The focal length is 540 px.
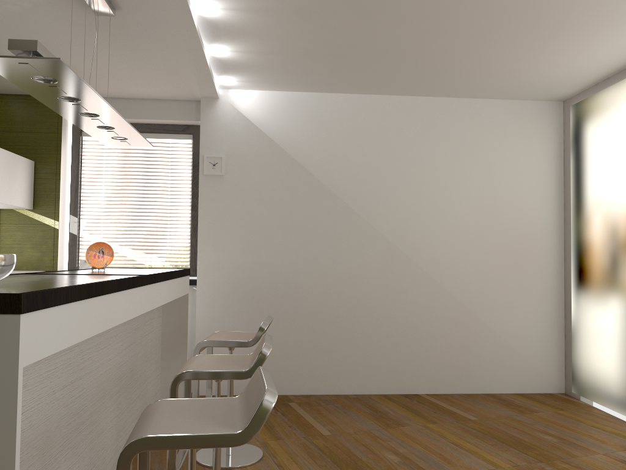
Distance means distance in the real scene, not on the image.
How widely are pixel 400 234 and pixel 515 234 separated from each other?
110cm

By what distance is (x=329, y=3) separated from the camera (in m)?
3.25

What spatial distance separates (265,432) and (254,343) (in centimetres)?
97

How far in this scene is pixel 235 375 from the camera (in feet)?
7.72

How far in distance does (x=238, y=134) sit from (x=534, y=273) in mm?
3040

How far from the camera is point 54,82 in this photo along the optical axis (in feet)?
7.82

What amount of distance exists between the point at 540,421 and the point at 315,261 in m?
2.24

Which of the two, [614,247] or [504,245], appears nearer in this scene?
[614,247]

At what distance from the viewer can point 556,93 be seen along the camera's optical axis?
4928 millimetres

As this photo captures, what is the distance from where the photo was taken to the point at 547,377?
506 cm

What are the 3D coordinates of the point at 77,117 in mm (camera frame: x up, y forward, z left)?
(644, 2965, 1289)

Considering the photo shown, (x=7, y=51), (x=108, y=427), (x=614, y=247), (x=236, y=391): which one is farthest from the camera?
(x=236, y=391)

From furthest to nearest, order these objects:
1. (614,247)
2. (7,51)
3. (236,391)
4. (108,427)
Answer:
(236,391), (614,247), (7,51), (108,427)

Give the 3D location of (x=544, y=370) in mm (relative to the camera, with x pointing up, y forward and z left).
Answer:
(-1264, 5060, -2160)

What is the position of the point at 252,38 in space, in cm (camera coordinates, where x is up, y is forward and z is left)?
(137, 377, 42)

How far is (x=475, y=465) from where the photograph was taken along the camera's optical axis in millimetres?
3263

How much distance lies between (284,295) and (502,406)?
6.87ft

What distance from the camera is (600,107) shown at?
4555 millimetres

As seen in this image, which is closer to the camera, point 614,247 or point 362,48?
point 362,48

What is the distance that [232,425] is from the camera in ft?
5.24

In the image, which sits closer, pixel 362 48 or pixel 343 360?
pixel 362 48

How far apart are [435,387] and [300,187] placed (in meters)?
2.21

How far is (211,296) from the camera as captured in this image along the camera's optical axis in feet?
15.9
